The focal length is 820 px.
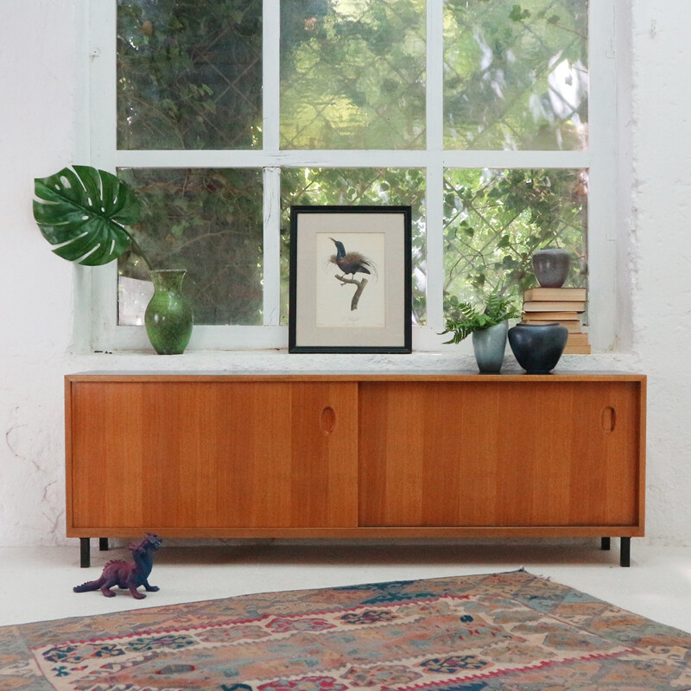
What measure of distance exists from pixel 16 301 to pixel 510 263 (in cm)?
209

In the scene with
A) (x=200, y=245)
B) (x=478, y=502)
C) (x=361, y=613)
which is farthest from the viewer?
(x=200, y=245)

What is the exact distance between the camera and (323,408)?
298 cm

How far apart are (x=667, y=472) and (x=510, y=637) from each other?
148 cm

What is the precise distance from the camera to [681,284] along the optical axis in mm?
3375

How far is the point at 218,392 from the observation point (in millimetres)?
2969

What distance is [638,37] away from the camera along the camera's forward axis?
338 centimetres

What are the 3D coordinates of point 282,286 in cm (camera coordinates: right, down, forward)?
(-27, -26, 355)

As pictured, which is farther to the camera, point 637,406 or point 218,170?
point 218,170

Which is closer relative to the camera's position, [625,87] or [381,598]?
[381,598]

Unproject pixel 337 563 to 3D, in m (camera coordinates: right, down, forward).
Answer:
(-0.03, 0.82, 3.10)

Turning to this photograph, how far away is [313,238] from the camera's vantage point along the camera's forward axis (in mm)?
3402

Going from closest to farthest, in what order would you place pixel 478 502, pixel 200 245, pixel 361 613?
pixel 361 613 → pixel 478 502 → pixel 200 245

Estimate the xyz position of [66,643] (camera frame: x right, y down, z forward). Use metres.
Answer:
(-0.75, 0.80, 2.21)

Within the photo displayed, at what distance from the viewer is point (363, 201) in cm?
356

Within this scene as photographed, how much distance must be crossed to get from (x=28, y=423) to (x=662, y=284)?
8.76 feet

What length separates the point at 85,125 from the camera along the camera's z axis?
3.49 m

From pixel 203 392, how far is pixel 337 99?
1447mm

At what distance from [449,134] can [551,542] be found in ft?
5.89

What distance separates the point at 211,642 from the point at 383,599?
62 cm

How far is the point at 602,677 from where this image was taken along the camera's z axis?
1979 millimetres

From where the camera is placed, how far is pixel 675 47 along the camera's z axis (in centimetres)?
337
